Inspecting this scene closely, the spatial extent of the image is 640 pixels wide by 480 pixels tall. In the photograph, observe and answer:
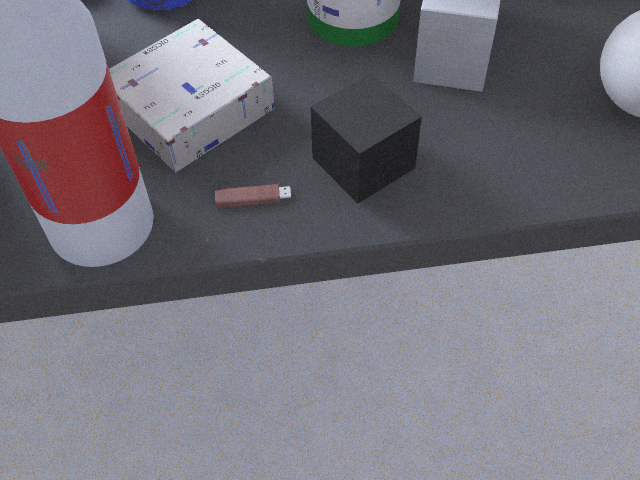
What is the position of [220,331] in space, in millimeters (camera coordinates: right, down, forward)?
(-165, 152, 1320)

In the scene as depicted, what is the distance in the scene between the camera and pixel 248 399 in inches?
49.19

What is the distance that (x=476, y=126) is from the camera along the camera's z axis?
0.496 m

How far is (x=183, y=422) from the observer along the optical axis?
1.229 meters

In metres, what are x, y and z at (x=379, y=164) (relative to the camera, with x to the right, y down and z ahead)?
(0.034, -0.043, 0.448)

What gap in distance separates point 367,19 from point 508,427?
0.856 meters

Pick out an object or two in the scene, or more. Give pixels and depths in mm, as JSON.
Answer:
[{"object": "plug", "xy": [251, 195], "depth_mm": 460}, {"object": "box", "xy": [190, 93], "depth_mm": 476}]

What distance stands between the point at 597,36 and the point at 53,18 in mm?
373

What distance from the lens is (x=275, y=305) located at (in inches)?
53.02

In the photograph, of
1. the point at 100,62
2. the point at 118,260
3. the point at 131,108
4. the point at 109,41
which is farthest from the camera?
the point at 109,41

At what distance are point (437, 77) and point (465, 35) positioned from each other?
0.039 meters

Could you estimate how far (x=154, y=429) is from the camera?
122.3cm

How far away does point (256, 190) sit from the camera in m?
0.462

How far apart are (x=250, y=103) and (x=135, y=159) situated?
0.096 m

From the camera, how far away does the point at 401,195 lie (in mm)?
466

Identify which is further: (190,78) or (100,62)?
(190,78)

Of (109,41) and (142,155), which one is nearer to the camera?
(142,155)

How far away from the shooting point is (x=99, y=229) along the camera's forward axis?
41.5 centimetres
